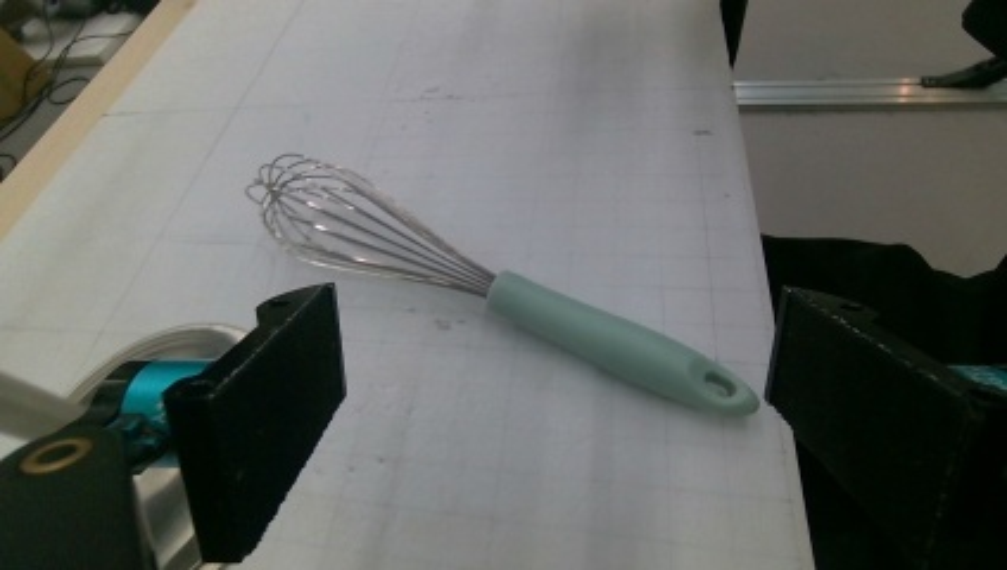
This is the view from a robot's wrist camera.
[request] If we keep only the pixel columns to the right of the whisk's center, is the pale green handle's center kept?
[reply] yes
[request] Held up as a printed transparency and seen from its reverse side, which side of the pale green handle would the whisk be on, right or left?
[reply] right
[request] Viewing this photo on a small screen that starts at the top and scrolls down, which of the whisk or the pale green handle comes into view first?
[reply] the whisk
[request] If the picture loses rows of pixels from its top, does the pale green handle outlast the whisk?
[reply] yes
